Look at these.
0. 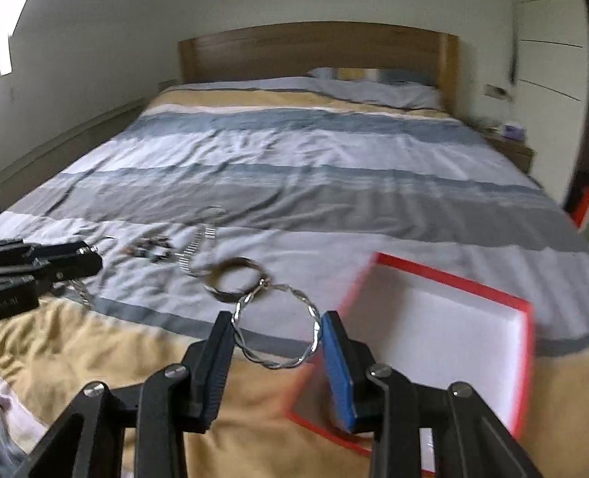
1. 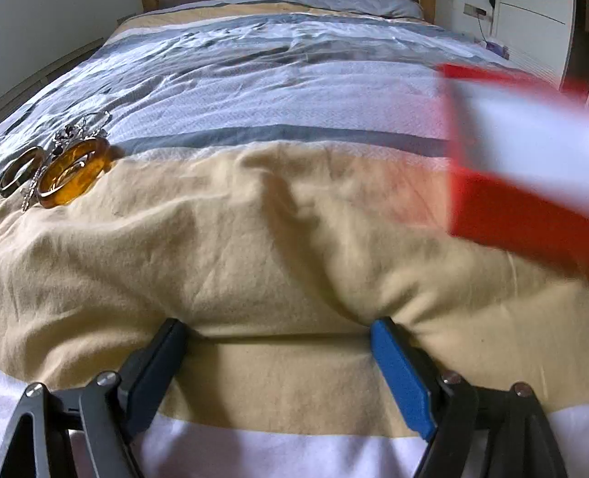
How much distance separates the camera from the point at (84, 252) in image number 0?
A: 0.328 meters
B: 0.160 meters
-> B: 0.160 meters
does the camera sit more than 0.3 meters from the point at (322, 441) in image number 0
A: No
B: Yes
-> A: No
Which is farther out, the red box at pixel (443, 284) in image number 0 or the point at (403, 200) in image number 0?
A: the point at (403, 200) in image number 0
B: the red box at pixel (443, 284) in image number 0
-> A: the point at (403, 200) in image number 0
